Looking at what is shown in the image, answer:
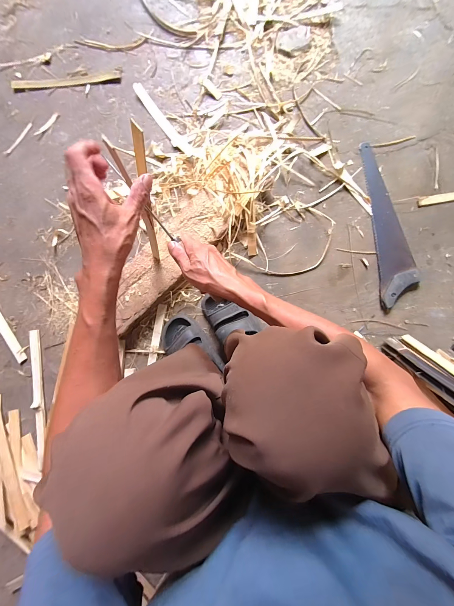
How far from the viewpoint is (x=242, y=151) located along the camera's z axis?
617 millimetres

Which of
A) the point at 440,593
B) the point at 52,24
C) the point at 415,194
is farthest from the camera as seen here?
the point at 52,24

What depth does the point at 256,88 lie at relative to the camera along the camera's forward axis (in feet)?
2.205

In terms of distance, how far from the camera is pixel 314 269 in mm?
646

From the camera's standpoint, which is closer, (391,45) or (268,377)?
(268,377)

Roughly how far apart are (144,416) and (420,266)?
0.745m

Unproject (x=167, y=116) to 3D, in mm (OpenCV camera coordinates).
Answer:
(-163, -517, 682)

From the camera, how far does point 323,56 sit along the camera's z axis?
66.9 centimetres

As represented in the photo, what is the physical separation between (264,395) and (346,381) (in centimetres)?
5.2

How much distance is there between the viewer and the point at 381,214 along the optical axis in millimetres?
637

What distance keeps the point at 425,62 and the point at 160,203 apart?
81.1cm

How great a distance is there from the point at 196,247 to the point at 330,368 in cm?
28.8

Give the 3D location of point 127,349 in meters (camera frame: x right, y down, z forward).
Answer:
(-0.260, 0.123, 0.660)

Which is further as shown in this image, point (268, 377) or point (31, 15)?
point (31, 15)

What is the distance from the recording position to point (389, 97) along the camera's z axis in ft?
2.128

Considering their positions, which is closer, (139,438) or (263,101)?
(139,438)

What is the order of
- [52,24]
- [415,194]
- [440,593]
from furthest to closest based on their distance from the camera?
[52,24], [415,194], [440,593]

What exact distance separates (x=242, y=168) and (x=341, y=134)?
0.297m

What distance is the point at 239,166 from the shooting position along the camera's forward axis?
2.020 ft

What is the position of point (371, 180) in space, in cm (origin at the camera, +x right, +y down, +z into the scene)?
(38.3, -32.5, 64.2)

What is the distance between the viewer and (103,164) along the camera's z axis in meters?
0.318

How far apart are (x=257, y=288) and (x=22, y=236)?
2.305ft

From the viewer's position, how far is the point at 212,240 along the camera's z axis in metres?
0.618
